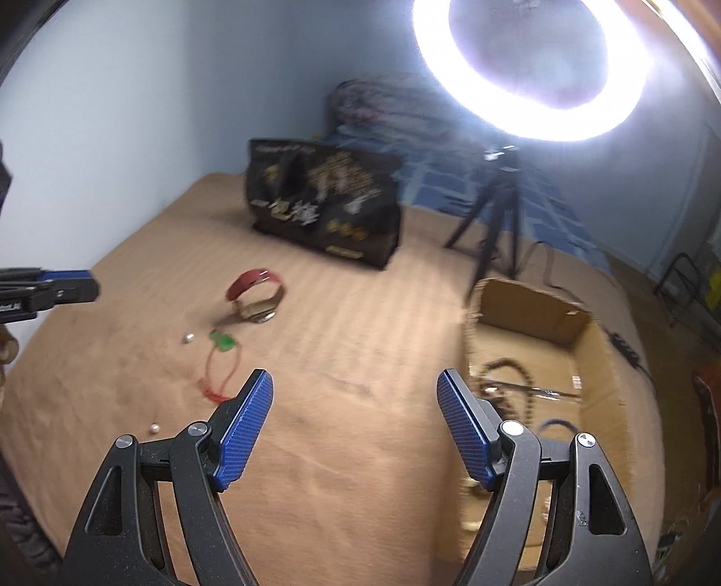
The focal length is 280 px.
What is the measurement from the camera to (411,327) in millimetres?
298

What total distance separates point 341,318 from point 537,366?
0.232 metres

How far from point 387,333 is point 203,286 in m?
0.239

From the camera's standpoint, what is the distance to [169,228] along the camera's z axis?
417 mm

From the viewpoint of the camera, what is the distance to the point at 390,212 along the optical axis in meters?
0.315

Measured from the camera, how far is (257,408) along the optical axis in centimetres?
9.5

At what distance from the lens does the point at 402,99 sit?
0.828 m

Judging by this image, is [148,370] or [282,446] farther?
[148,370]

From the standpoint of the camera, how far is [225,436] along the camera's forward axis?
70 millimetres

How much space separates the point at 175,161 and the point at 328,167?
0.409 metres

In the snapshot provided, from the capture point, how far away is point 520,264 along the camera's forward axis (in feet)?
1.334

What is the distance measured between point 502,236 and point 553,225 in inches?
11.34

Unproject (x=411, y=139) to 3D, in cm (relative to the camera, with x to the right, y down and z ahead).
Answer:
(21.8, -61.9, 92.8)

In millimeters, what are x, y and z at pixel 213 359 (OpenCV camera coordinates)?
(-143, 61, 250)

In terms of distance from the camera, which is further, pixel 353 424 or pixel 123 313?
pixel 123 313

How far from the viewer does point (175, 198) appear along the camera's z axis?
497mm

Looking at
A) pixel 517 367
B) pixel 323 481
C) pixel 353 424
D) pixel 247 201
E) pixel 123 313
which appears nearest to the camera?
pixel 323 481
